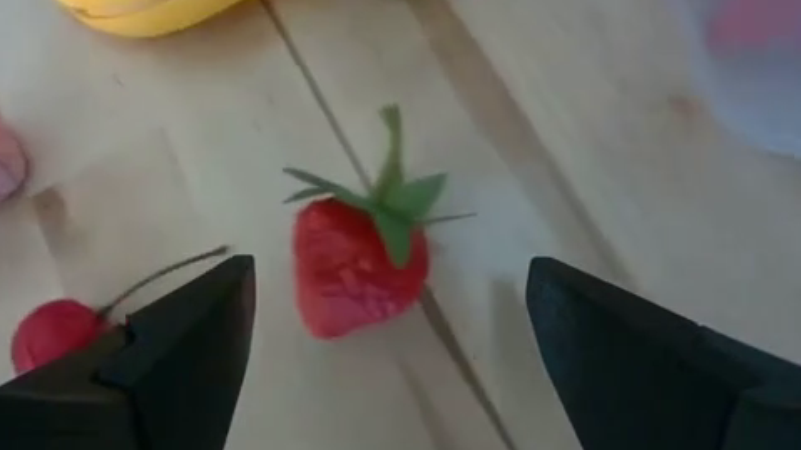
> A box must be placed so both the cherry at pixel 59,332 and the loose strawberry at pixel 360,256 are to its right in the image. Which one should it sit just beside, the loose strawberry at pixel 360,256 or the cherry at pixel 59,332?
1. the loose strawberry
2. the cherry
2
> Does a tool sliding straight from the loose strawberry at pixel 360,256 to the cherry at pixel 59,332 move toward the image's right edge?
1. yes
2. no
2
